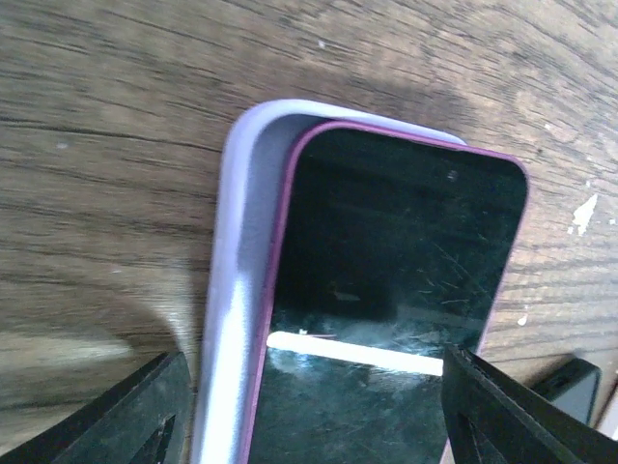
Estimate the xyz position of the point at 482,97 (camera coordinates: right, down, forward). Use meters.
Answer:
(0.055, -0.045, 0.122)

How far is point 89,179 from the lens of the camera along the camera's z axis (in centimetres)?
7.7

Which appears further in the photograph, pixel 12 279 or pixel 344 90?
pixel 344 90

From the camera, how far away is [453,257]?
10.7 cm

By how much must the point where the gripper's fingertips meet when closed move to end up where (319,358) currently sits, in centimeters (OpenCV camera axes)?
(0.1, -0.1, 0.8)

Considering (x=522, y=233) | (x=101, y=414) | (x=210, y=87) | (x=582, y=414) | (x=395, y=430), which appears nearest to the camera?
(x=101, y=414)

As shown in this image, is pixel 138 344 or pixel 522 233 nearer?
pixel 138 344

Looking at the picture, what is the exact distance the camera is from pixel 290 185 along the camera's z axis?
85mm

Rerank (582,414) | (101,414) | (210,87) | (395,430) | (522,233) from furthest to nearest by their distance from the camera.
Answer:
(582,414) > (522,233) > (395,430) > (210,87) > (101,414)

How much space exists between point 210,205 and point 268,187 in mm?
15

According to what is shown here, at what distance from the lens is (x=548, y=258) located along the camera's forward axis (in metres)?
0.173

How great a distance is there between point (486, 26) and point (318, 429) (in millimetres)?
131

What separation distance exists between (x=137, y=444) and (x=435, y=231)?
0.084 m

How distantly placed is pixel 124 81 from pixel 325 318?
71 millimetres

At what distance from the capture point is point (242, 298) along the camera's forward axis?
0.095 metres

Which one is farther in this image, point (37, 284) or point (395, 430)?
point (395, 430)

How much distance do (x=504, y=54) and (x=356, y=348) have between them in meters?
0.104

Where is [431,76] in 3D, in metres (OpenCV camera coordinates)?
(0.035, -0.046, 0.110)

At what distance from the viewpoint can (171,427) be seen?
0.274 ft

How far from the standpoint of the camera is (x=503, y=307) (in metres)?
0.167

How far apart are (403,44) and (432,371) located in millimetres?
97

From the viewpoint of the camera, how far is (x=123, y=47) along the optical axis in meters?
0.073

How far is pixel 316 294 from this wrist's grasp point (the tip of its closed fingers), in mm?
20

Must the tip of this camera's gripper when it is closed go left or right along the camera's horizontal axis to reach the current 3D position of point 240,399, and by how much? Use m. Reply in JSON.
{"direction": "left", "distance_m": 0.021}

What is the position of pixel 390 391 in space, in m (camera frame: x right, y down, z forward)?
(0.024, 0.048, 0.115)

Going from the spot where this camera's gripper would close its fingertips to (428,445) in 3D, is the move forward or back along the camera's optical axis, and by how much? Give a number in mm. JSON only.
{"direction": "forward", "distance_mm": 31}

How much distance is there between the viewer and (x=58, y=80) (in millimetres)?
70
